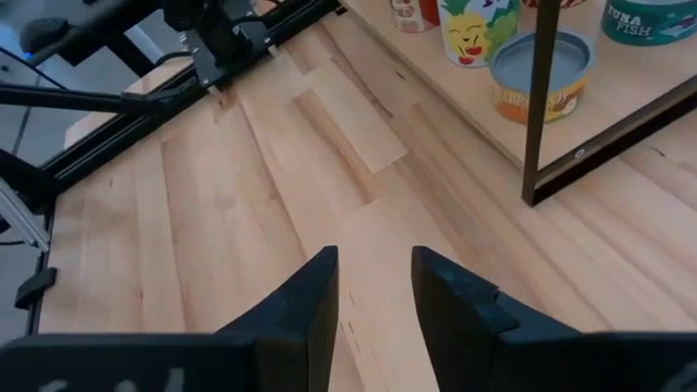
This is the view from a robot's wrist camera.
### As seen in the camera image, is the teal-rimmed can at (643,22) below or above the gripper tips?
In the camera image, the teal-rimmed can at (643,22) is above the gripper tips.

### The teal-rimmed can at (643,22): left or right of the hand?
I'd say right.

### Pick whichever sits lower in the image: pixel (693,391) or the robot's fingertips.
In the image, pixel (693,391) appears lower than the robot's fingertips.

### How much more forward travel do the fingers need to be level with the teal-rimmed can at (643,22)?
17.9 centimeters.

